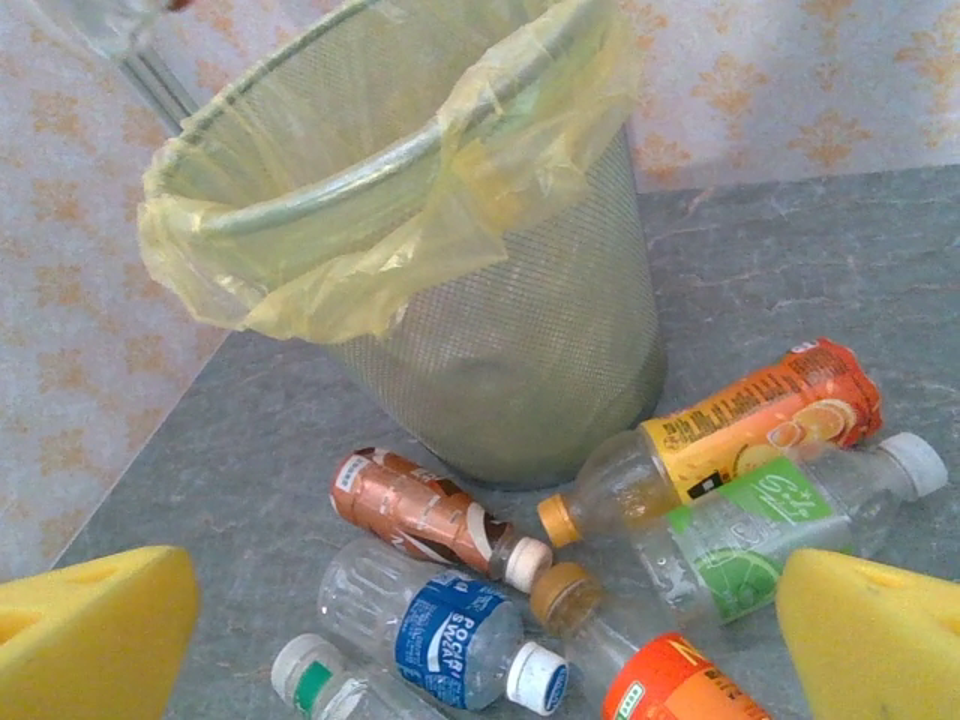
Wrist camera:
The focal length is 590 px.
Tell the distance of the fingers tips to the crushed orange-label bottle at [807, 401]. 29.4 cm
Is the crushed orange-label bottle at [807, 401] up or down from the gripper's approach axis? down
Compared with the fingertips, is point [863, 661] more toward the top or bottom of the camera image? bottom
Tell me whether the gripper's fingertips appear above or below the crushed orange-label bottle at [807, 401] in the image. below
